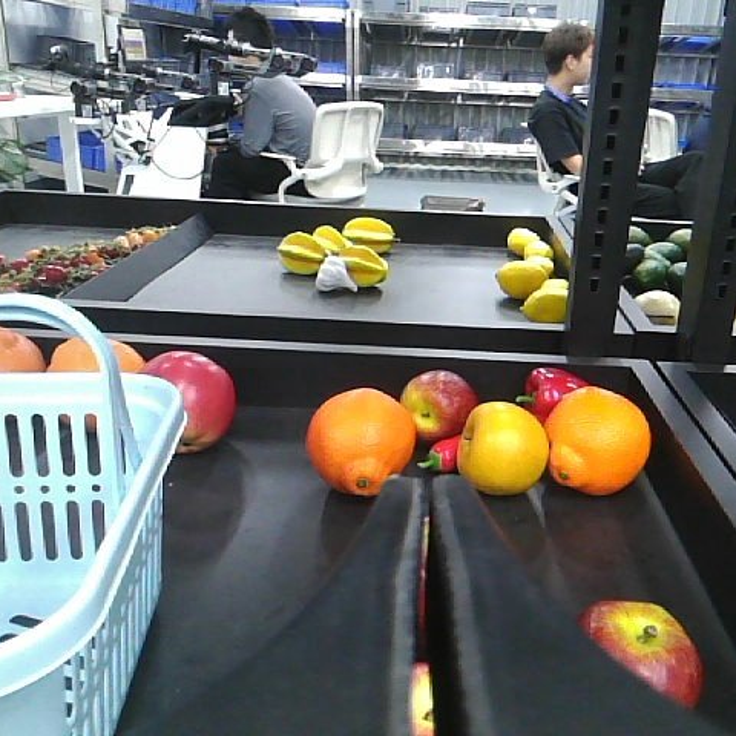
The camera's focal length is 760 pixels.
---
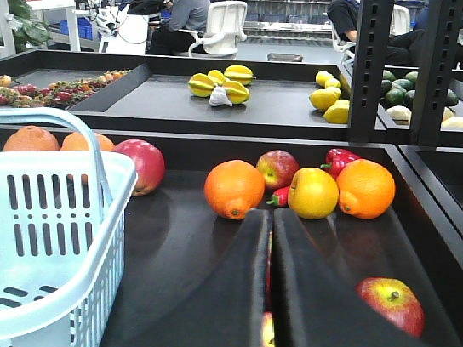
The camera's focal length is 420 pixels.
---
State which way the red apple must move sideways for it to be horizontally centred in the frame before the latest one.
left
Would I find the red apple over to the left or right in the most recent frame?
right
